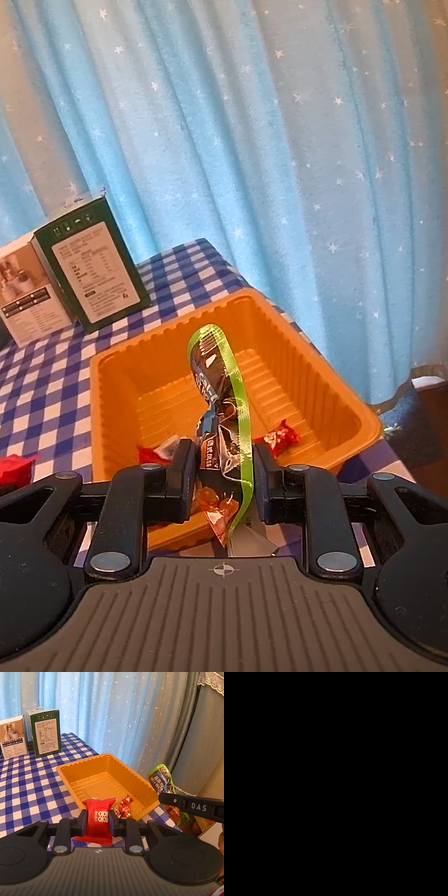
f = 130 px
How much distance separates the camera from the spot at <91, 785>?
I'd estimate 43.0 centimeters.

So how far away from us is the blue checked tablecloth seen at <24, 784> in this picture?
It's about 37.7 centimeters away.

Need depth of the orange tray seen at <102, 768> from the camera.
Maybe 47.8 centimeters.

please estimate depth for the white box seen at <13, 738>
Maybe 43.7 centimeters.

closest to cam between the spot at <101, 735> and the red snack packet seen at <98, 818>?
It's the red snack packet seen at <98, 818>.

